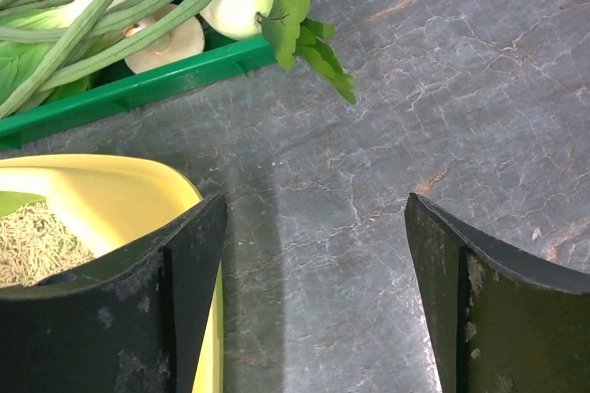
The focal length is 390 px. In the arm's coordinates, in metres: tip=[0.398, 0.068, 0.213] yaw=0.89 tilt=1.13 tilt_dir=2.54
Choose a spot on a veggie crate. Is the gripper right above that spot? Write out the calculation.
Veggie crate: at (122, 90)
Where the gripper would land: (354, 231)
Offset right in the picture ≈ -0.188 m
Offset up in the picture ≈ 0.118 m
Picture right, in the arm's axes = (cos(yaw), sin(yaw)) = (cos(0.89), sin(0.89)) = (0.629, 0.777)
Picture up, in the arm's axes = (-sin(yaw), cos(yaw)) = (-0.777, 0.629)
Move = offset right · picture right + offset up · picture up = -0.188 · (0.629, 0.777) + 0.118 · (-0.777, 0.629) = (-0.210, -0.072) m
Goal = tip + move = (0.398, 0.068) + (-0.210, -0.072) = (0.188, -0.004) m
Distance to move = √((-0.210)² + (-0.072)²) = 0.222 m
Lined up (within 0.02 m)? 0.222 ≥ 0.02, so no
